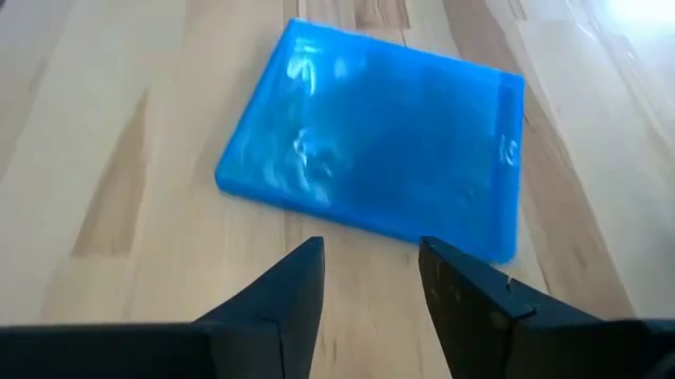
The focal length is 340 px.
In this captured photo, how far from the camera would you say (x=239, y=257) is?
0.597ft

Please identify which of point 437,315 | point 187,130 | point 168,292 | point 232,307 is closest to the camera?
point 232,307

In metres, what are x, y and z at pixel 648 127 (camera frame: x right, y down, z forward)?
(0.209, -0.042, 0.229)

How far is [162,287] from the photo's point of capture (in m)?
0.173

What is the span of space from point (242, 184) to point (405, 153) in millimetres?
96

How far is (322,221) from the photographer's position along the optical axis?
0.633ft

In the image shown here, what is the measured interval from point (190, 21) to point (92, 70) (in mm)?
78

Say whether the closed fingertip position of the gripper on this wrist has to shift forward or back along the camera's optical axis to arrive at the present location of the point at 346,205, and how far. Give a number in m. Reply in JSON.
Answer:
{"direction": "forward", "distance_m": 0.079}

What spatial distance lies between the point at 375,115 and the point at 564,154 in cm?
12.4

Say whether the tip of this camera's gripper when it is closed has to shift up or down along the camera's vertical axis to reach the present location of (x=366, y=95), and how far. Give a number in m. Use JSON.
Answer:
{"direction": "up", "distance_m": 0.079}

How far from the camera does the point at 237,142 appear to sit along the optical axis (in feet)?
0.653

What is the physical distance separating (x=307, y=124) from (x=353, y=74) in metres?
0.050

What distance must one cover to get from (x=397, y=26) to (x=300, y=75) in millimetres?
98

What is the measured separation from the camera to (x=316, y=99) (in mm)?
215

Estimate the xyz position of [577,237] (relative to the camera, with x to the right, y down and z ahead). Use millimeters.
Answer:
(136, 27, 193)

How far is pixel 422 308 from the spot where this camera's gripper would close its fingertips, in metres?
0.083

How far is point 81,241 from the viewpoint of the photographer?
0.599 feet

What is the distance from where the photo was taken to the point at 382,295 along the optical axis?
17.6cm

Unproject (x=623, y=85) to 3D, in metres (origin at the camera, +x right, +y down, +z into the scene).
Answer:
(0.206, -0.076, 0.245)

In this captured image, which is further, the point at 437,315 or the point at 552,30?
the point at 552,30

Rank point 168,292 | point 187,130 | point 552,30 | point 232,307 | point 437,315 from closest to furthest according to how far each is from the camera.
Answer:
point 232,307 < point 437,315 < point 168,292 < point 187,130 < point 552,30

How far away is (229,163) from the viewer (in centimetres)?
19.3

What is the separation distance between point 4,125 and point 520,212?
32.1 centimetres

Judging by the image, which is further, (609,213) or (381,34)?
(381,34)

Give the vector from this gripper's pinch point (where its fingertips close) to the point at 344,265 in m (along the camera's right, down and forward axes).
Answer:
(-0.008, 0.022, 0.073)

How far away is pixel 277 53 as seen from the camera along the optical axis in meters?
0.229

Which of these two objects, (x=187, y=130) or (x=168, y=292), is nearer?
(x=168, y=292)
